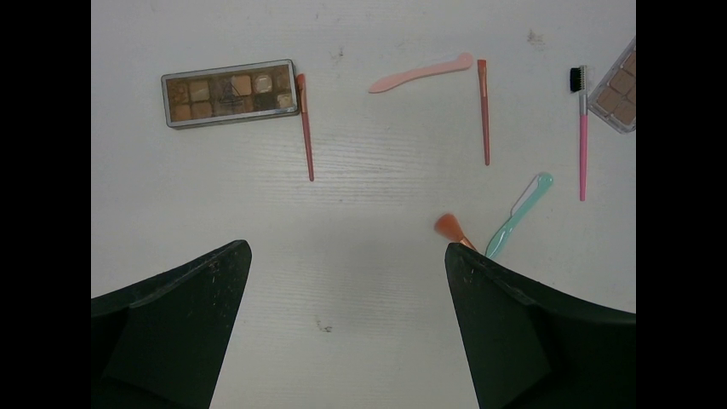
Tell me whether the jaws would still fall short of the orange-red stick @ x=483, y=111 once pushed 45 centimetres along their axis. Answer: Nope
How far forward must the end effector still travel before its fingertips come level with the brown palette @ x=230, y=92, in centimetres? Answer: 20.8 centimetres
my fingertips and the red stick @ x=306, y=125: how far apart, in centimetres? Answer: 20.9 centimetres
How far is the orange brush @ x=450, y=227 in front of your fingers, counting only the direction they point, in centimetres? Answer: 11.4 centimetres
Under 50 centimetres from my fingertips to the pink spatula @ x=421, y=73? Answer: Yep
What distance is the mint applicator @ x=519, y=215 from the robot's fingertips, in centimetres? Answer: 24.4 centimetres
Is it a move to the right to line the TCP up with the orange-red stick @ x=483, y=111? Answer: Yep
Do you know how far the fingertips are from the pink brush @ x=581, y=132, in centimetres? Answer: 30.1 centimetres
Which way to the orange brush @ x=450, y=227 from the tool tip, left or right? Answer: Right
